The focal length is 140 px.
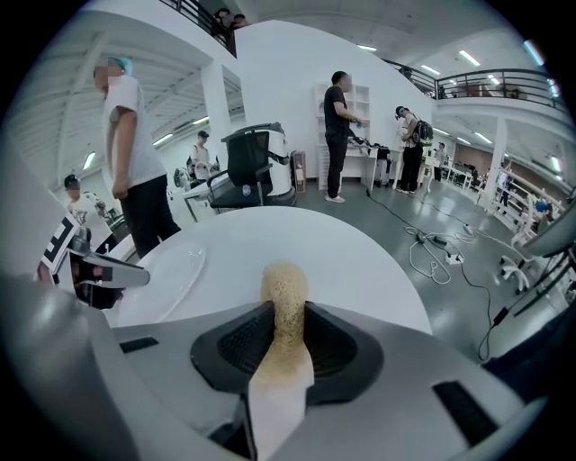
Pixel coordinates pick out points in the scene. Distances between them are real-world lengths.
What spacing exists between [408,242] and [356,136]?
2111mm

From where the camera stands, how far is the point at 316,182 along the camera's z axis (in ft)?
8.79

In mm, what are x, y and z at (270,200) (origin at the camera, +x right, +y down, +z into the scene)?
(-218, -399, 1612)

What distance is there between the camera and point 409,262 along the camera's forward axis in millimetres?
909

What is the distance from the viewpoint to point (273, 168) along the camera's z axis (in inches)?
55.29

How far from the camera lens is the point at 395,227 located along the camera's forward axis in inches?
50.88

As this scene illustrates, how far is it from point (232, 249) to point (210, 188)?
1170 millimetres

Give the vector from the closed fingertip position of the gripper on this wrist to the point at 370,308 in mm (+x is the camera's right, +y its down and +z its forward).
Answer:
(98, 30, 19)

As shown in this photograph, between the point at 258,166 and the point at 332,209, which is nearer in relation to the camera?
the point at 258,166

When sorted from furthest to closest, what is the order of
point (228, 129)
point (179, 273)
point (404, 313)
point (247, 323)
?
point (228, 129) → point (179, 273) → point (404, 313) → point (247, 323)

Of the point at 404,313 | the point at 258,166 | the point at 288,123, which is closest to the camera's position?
the point at 404,313

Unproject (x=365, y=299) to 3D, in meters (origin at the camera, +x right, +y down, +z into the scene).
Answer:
(0.089, 0.076, 0.135)

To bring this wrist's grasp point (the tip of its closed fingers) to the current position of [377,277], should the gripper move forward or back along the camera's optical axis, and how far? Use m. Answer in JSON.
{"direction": "forward", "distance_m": 0.047}

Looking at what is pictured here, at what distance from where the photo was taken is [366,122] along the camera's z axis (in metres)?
1.81

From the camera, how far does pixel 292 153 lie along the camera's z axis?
207.3 cm

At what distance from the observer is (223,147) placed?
163.6 cm

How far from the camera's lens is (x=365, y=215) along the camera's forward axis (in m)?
1.54

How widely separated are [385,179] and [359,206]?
1.24m

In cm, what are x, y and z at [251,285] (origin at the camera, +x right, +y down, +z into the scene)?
(-4.9, 7.0, 16.9)

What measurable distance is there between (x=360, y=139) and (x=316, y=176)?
109.2 centimetres

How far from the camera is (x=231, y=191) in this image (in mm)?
1316

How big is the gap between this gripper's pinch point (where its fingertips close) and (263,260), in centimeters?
10.1

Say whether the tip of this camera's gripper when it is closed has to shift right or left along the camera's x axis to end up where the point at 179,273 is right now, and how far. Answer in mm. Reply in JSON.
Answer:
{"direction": "left", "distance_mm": 182}

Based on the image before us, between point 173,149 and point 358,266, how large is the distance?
570.3 cm

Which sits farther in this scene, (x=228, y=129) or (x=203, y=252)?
(x=228, y=129)

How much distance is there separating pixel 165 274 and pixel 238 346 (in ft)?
0.77

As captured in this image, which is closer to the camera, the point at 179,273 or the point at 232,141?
the point at 179,273
